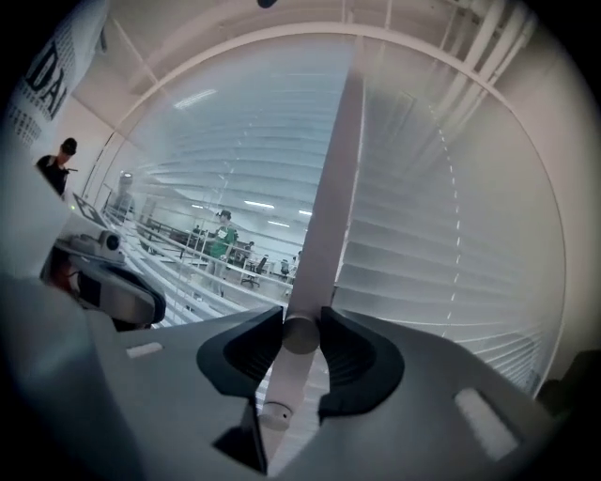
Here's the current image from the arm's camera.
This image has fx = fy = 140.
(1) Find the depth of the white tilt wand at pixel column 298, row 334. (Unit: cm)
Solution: 9.8
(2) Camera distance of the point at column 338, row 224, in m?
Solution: 0.111
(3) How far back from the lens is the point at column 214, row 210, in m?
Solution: 0.184
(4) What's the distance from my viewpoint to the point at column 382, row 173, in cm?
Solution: 15.5
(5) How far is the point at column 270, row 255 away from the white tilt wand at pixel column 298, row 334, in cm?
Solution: 8.9
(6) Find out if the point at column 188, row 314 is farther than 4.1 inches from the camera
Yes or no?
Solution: yes
